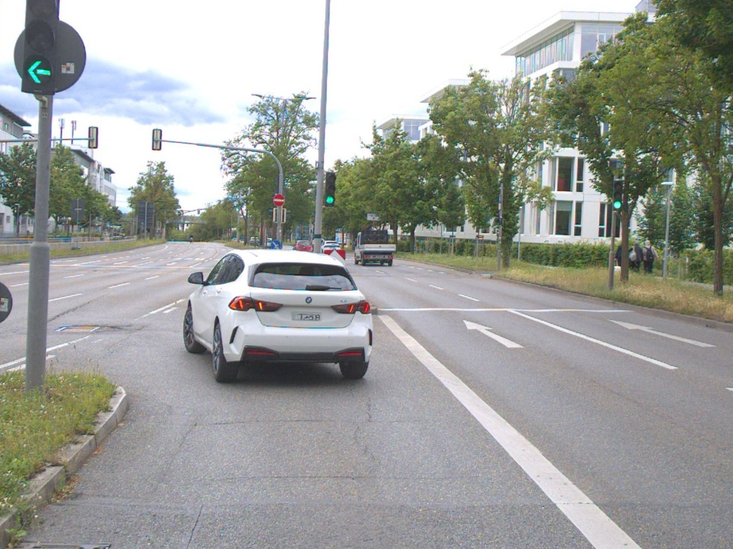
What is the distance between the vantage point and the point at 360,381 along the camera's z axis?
10337mm

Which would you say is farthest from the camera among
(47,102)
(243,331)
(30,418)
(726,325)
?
(726,325)

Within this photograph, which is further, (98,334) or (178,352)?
(98,334)

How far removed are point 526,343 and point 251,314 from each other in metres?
6.63

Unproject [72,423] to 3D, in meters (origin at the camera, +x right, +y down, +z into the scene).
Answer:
(-2.21, 1.07, 6.80)

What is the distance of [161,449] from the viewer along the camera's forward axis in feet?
23.5

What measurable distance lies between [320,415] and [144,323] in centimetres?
971

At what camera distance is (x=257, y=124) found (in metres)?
63.7

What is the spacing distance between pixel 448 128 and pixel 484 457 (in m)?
42.4

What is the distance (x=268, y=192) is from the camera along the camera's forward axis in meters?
49.4

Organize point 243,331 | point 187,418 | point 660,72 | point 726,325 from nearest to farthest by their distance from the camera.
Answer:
point 187,418, point 243,331, point 726,325, point 660,72

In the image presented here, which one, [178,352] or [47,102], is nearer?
[47,102]

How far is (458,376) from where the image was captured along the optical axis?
11193 millimetres

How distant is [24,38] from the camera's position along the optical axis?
7.50 meters

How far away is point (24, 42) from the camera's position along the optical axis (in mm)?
7498

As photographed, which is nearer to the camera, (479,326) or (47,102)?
(47,102)

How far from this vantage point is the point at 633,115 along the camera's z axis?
23.9 metres

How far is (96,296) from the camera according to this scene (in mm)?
24560

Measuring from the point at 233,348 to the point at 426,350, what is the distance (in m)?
4.86

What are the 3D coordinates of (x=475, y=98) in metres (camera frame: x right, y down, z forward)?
(5.77, -8.88, 47.67)

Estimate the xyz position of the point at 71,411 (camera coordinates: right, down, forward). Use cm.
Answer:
(-235, 104, 721)

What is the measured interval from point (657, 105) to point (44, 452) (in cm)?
2203

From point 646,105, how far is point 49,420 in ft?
66.0
